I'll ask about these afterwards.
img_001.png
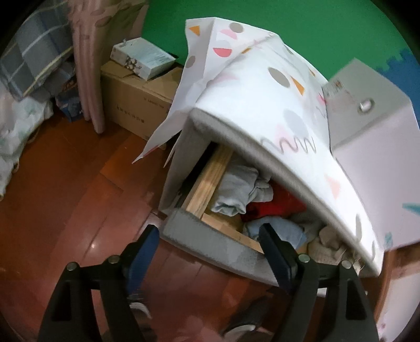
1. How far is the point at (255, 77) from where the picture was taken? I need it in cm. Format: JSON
{"value_cm": 12.4}
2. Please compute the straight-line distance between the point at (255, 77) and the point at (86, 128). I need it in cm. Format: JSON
{"value_cm": 63.0}
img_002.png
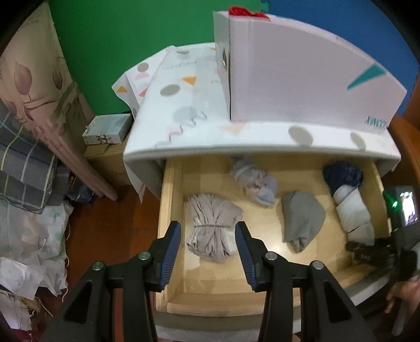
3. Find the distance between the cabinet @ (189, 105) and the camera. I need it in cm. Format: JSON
{"value_cm": 19.0}
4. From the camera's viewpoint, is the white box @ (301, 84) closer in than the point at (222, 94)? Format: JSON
{"value": true}
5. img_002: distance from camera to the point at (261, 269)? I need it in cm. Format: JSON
{"value_cm": 6.8}
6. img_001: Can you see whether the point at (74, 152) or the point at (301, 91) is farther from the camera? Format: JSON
{"value": "point at (74, 152)"}
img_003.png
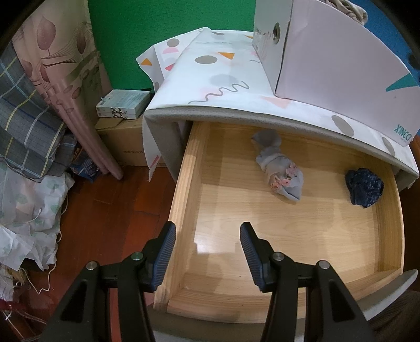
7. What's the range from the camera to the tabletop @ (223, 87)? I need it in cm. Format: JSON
{"value_cm": 14.1}
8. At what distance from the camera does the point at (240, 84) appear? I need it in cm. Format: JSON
{"value_cm": 14.4}
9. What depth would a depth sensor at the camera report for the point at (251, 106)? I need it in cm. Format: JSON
{"value_cm": 12.5}
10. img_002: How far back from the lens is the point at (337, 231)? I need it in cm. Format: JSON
{"value_cm": 22.1}
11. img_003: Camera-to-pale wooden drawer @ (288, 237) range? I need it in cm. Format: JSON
{"value_cm": 20.4}
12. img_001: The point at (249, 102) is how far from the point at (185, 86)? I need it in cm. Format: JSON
{"value_cm": 21.5}
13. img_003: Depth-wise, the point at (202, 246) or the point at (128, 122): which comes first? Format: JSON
{"value": "point at (202, 246)"}
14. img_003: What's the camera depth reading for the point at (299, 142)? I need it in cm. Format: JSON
{"value_cm": 28.1}
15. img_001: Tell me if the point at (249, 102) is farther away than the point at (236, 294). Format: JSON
{"value": false}
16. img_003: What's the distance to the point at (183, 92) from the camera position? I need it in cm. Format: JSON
{"value_cm": 14.0}
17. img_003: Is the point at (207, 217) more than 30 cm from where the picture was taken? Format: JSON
{"value": false}
